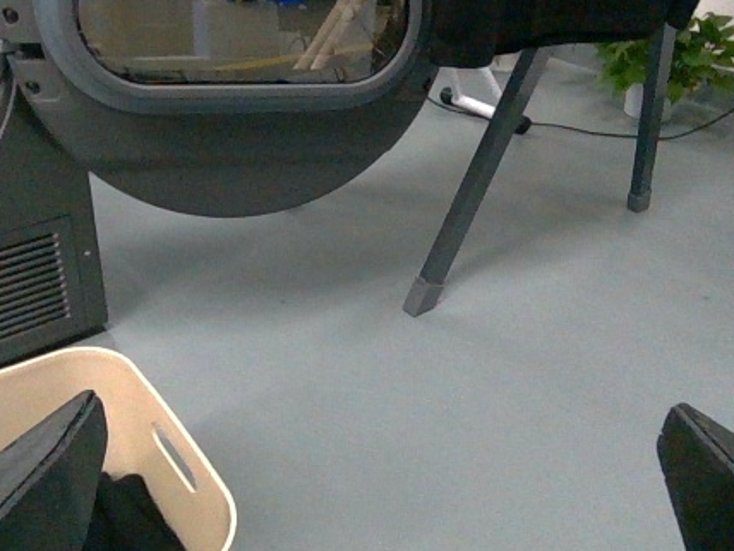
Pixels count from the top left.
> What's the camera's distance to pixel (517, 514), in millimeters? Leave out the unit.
785
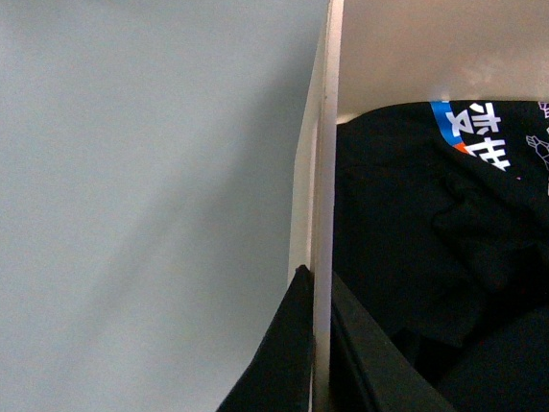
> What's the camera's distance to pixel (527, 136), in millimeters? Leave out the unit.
269
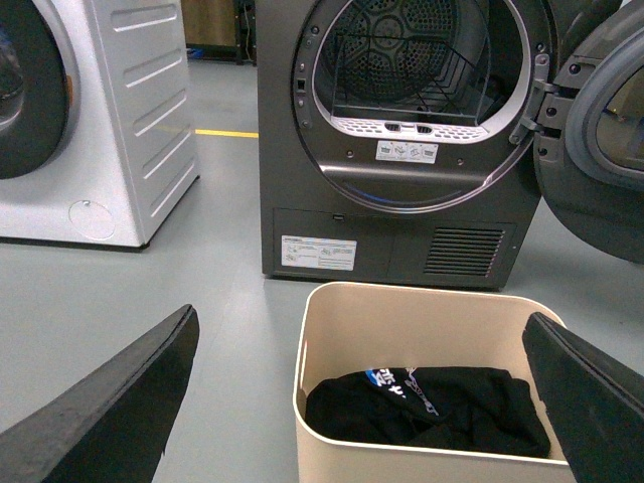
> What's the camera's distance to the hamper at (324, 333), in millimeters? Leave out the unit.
633
